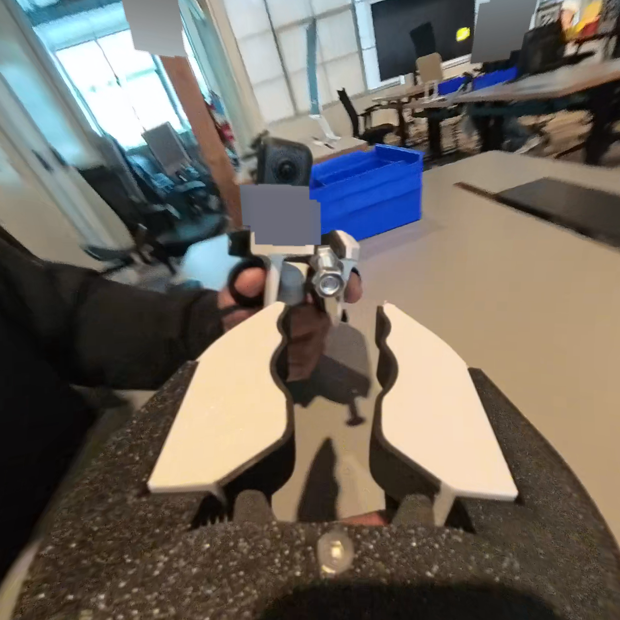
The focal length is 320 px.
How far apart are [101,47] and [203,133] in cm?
301.1

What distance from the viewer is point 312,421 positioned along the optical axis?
0.260 meters

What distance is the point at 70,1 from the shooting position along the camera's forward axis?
371.4 cm

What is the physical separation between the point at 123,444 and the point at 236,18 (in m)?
7.009

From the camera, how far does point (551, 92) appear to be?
68.94 inches

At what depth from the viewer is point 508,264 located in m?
0.360

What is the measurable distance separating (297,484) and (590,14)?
6427mm

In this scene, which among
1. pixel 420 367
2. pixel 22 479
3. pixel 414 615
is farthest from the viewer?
pixel 22 479

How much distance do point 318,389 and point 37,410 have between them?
244mm

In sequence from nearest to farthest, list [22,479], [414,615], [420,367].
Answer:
[414,615], [420,367], [22,479]

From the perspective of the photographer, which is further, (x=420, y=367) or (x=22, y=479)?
(x=22, y=479)

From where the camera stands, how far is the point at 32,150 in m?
2.663

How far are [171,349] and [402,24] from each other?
624.0 cm

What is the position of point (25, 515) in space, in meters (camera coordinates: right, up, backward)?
(-0.214, -0.159, -0.253)

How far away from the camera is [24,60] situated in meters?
3.116

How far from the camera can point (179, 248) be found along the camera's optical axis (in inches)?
87.06

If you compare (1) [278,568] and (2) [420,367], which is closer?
(1) [278,568]

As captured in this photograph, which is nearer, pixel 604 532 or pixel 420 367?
pixel 604 532

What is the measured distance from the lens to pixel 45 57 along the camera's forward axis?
336.2 centimetres

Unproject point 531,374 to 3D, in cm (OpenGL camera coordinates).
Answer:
(17.3, -5.1, -23.3)

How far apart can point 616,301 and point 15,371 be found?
526 mm

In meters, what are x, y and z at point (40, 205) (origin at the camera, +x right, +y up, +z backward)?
(-2.017, 0.773, -2.653)

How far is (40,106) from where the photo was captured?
10.141 ft
